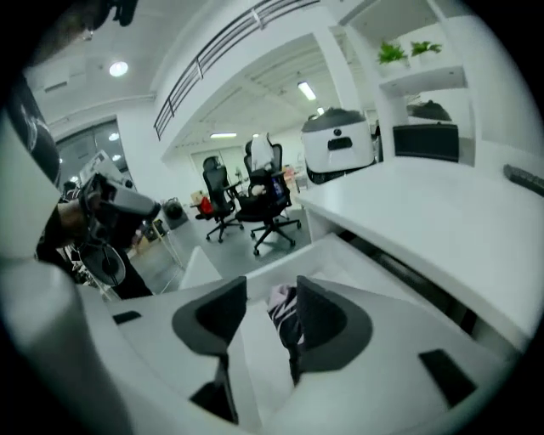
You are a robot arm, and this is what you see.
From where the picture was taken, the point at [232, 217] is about 2.26 m away.
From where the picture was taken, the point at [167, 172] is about 3.55 m away.
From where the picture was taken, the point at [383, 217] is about 0.12 m away.
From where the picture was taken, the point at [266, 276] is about 0.27 m away.
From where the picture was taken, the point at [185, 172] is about 4.05 m away.
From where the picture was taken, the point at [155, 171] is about 3.23 m away.
